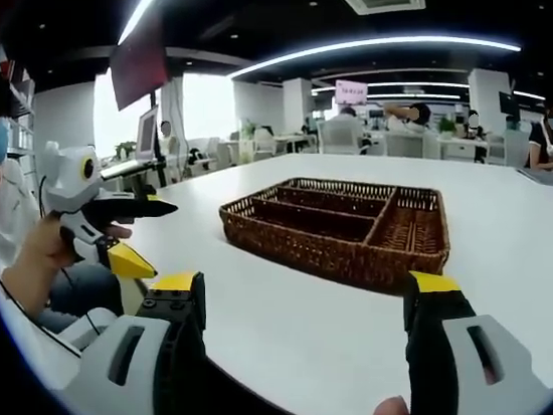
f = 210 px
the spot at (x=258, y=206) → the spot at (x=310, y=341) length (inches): 11.3
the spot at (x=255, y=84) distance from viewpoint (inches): 206.8
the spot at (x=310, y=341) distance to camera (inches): 6.7
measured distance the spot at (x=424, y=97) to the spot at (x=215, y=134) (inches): 211.0
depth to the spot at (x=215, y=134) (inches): 197.8
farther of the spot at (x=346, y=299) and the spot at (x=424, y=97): spot at (x=424, y=97)
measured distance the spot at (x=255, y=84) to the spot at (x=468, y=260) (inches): 244.2
